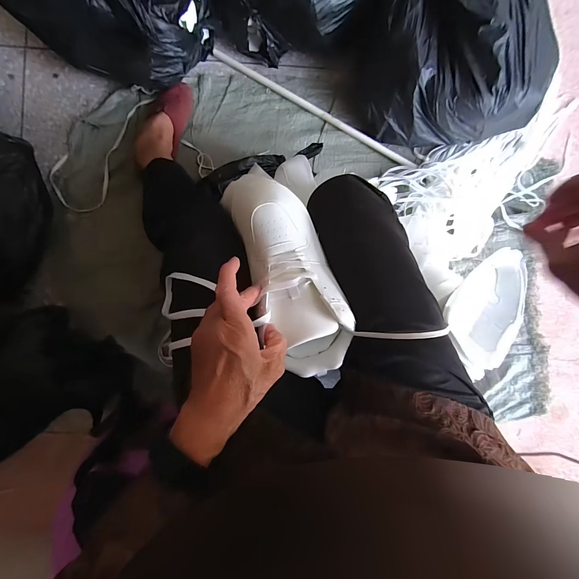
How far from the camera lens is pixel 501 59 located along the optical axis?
578 millimetres

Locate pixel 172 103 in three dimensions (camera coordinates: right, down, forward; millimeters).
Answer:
(-289, -458, 735)

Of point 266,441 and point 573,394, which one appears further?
point 573,394

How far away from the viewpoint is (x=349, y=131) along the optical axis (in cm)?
78.1

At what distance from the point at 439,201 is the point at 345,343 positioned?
1.830ft

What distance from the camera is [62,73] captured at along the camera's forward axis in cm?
79.3

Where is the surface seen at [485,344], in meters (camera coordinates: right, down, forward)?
(0.386, 0.110, 0.603)

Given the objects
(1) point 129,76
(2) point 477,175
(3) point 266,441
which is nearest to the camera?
(3) point 266,441

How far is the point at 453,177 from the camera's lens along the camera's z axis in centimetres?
77.0

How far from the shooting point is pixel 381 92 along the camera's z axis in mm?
678

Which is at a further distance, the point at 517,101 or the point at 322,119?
the point at 322,119

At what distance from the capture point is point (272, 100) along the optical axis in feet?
2.567

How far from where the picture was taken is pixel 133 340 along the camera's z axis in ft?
2.482

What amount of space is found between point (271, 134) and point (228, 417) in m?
0.730

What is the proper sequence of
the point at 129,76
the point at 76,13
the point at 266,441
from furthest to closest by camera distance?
the point at 129,76 → the point at 76,13 → the point at 266,441

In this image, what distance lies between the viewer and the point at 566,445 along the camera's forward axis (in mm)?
826

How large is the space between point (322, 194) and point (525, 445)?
2.960 feet

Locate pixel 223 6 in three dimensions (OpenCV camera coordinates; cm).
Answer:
(-15.0, -64.0, 67.4)

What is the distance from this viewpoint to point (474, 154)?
2.587 feet

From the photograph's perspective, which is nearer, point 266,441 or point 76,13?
point 266,441

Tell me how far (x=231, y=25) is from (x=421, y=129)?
51.2cm

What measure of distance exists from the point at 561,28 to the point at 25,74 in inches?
57.08

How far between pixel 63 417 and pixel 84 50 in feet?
2.984
